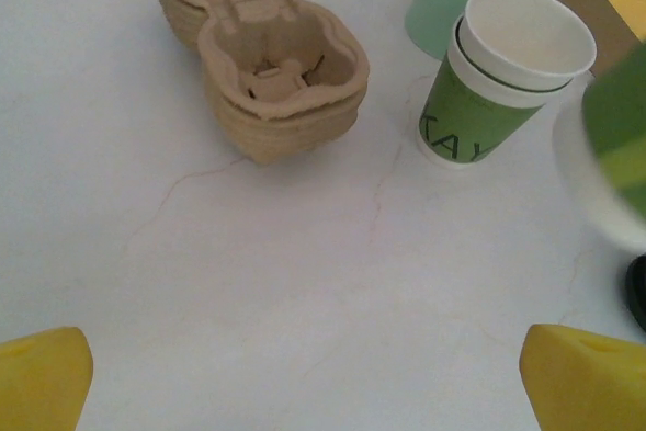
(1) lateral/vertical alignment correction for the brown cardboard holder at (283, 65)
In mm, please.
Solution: 15 millimetres to the left, 12 millimetres up
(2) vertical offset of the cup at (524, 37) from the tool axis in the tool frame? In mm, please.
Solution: 37 millimetres up
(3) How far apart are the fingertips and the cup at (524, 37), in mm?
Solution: 298 millimetres
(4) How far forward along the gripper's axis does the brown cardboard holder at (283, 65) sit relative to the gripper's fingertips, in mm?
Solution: 276 millimetres
